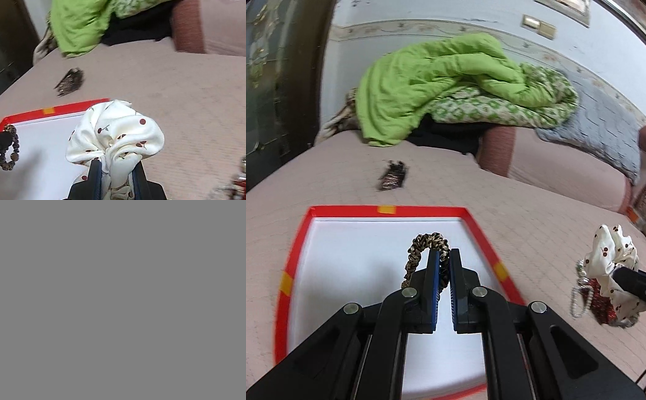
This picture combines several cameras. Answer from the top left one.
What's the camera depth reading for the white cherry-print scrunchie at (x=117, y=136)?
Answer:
The white cherry-print scrunchie at (x=117, y=136) appears at a camera distance of 4.5 inches.
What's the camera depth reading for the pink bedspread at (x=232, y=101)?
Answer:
The pink bedspread at (x=232, y=101) appears at a camera distance of 13.6 inches.
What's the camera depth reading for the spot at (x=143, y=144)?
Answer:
The spot at (x=143, y=144) appears at a camera distance of 4.5 inches.
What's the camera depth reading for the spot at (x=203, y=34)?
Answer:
The spot at (x=203, y=34) appears at a camera distance of 21.2 inches.
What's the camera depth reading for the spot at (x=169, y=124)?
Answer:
The spot at (x=169, y=124) appears at a camera distance of 13.3 inches.
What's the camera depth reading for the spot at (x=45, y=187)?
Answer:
The spot at (x=45, y=187) appears at a camera distance of 10.4 inches.
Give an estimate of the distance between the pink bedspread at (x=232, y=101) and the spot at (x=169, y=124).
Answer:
The pink bedspread at (x=232, y=101) and the spot at (x=169, y=124) sit about 5.4 inches from each other.
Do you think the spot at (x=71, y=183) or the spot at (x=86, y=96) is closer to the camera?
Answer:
Depth-wise, of the spot at (x=71, y=183) and the spot at (x=86, y=96), the nearer is the spot at (x=71, y=183).
